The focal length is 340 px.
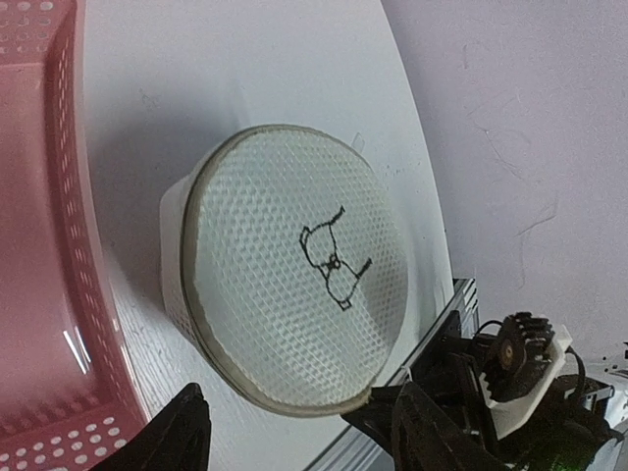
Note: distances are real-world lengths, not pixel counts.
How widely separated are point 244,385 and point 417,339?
46.0cm

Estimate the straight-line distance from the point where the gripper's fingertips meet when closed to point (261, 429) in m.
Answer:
0.259

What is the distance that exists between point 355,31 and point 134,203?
41.2 centimetres

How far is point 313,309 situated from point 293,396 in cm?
4.5

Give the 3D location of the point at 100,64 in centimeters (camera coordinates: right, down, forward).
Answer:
(-16.3, -13.2, 21.0)

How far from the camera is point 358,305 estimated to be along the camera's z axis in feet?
0.611

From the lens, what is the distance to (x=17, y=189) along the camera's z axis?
0.169m

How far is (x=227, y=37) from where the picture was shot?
0.295 metres

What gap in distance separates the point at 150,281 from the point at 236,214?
0.464 ft

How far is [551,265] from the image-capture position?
1.720ft

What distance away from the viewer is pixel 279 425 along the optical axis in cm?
31.5

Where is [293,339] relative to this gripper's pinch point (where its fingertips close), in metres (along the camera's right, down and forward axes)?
(-0.005, 0.000, 0.063)

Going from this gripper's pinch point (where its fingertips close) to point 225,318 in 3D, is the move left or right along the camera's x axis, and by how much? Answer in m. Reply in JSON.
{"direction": "left", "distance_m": 0.032}

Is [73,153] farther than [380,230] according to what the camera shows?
No

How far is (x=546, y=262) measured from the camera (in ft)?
1.740

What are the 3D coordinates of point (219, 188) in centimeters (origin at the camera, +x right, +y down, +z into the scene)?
(-3.6, -1.7, 13.4)

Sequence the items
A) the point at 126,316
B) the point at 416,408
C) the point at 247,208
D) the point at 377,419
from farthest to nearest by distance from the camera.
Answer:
1. the point at 126,316
2. the point at 377,419
3. the point at 247,208
4. the point at 416,408

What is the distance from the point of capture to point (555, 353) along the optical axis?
13.9 cm

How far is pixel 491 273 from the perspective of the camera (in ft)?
2.023

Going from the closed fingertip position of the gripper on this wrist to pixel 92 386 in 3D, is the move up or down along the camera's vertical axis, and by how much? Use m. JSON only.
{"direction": "down", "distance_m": 0.063}

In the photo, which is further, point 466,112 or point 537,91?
point 466,112

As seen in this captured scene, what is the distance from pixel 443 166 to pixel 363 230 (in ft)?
1.585

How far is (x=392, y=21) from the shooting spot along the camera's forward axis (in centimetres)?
55.4

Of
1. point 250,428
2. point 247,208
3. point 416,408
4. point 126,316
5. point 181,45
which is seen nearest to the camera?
point 416,408

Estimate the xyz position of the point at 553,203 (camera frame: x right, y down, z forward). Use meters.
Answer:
(0.447, -0.048, 0.488)

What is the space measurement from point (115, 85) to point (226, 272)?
19.7cm

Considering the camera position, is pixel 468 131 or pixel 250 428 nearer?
pixel 250 428
